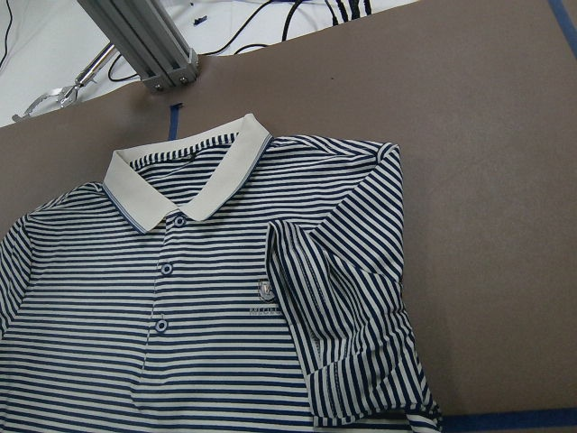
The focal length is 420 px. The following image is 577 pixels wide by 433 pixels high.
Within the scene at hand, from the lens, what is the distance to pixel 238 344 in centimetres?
33.0

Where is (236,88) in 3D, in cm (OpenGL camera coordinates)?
(-6.0, 14.2, -47.0)

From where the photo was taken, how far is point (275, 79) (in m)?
0.46

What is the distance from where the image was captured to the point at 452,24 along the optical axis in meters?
0.42

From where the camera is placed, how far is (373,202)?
337 millimetres

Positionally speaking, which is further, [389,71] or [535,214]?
[389,71]

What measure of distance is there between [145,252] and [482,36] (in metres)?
0.38

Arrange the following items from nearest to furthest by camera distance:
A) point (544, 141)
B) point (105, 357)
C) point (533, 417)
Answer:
point (533, 417), point (544, 141), point (105, 357)

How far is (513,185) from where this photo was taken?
1.065ft

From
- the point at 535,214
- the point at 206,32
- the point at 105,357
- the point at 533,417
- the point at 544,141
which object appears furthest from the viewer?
the point at 206,32

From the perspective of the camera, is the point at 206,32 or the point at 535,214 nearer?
the point at 535,214

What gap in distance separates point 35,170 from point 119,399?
1.053 feet

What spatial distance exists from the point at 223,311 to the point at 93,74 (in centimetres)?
58.5

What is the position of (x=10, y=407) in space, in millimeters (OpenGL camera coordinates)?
(-247, -170, -366)

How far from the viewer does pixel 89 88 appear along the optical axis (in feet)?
2.43

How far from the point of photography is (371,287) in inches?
11.34

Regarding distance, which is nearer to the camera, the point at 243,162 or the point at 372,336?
the point at 372,336

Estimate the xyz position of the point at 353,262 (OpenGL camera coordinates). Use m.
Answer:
(0.049, -0.037, -0.320)

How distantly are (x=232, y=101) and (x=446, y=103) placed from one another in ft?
0.74

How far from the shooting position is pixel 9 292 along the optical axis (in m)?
0.43

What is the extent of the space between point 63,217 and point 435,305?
0.39m

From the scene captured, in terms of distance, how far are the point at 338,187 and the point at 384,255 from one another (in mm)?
83

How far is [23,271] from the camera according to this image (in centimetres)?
43.7
